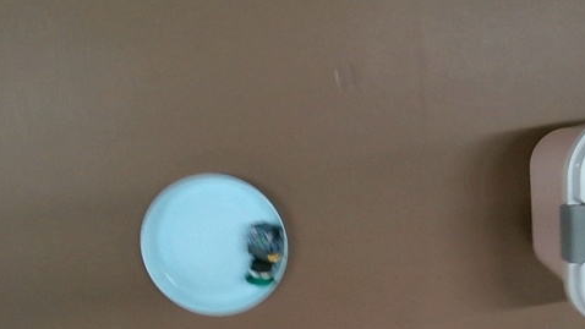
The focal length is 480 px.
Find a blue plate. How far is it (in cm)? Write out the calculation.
Location: (211, 243)
Endpoints: (140, 245), (286, 245)
Apparent size = 286 − 140 = 146 px
True size ≈ 18.7 cm
Distance = focal length × true size / apparent size = 480 × 18.7 / 146 = 61.5 cm
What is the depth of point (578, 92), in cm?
61.9
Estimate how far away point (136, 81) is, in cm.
57.2
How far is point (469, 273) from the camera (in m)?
0.671
